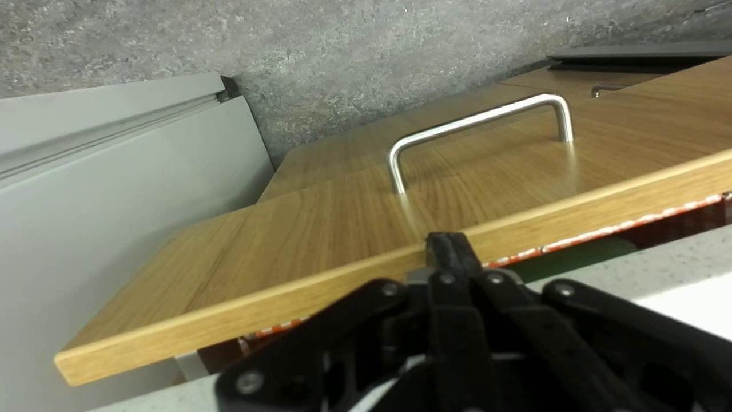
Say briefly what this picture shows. A black gripper is at the edge of a wood-grain drawer front with a silver bar handle.
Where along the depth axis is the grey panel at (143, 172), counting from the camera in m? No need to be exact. about 0.44 m
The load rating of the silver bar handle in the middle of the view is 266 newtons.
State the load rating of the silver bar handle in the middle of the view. 266 newtons
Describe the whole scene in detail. A black gripper reaches in from the bottom of the view toward the edge of a wood-grain drawer front that has a silver bar handle. The drawer seems to be partly open, with a speckled pale surface beside it and some red-and-white patterned material showing in the gap. A plain pale grey unit stands to the left, and a mottled grey floor runs along the top.
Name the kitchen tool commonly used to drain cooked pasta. A colander
